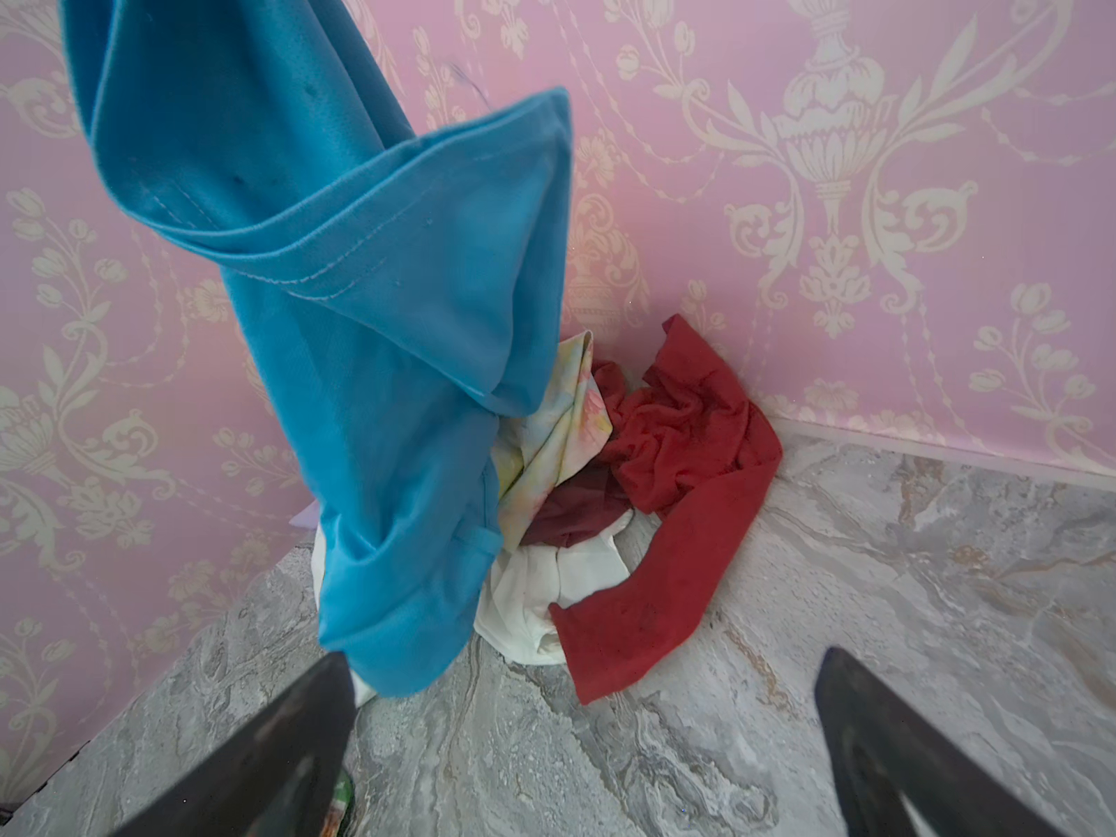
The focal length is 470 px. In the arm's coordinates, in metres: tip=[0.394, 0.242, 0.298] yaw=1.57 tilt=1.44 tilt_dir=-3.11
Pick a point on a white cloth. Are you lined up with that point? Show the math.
White cloth: at (537, 577)
Spot straight below the gripper: below the picture
Gap right in the picture ≈ -0.113 m
Gap up in the picture ≈ 0.227 m
Picture right, in the arm's axes = (cos(yaw), sin(yaw)) = (cos(1.57), sin(1.57)) = (0.001, 1.000)
Picture up, in the arm's axes = (-sin(yaw), cos(yaw)) = (-1.000, 0.001)
Move = gap right * picture right + gap up * picture up = -0.113 * (0.001, 1.000) + 0.227 * (-1.000, 0.001) = (-0.227, -0.113) m
Goal = tip + move = (0.394, 0.242) + (-0.227, -0.113) = (0.167, 0.129) m
Length of the move = sqrt((-0.227)^2 + (-0.113)^2) = 0.254 m
Lined up (within 0.02 m)? 0.254 >= 0.02, so no
